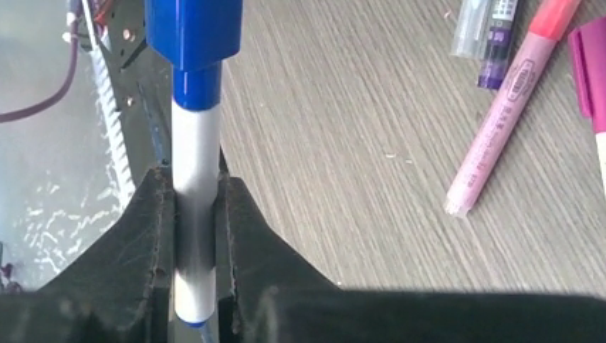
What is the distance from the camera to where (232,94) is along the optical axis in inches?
15.49

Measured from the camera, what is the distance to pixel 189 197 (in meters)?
0.118

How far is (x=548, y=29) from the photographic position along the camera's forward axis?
0.792ft

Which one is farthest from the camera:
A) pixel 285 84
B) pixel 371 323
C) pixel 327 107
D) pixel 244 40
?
pixel 244 40

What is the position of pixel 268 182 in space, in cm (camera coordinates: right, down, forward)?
(-2.1, 0.6, 36.7)

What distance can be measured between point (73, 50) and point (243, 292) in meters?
0.530

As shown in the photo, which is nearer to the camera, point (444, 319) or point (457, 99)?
point (444, 319)

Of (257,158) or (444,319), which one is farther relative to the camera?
(257,158)

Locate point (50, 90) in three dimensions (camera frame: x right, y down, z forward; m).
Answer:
(-0.266, -0.085, 0.613)

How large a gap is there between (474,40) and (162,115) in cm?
25.4

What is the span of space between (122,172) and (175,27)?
0.413 metres

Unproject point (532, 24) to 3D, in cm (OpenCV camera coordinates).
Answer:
(8.7, -5.7, 24.5)

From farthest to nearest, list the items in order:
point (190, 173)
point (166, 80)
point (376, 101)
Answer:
point (166, 80) > point (376, 101) > point (190, 173)

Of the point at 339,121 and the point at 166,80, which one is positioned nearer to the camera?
the point at 339,121

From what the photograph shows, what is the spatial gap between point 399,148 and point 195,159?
0.198 metres

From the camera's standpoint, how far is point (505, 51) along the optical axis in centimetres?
25.8

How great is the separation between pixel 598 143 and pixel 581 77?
25mm

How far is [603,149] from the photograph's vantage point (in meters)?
0.229

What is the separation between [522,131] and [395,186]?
67 millimetres

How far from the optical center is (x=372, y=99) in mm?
312

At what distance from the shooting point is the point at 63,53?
1.939 feet

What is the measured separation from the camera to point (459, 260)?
0.918 feet

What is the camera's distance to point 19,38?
68.8 centimetres
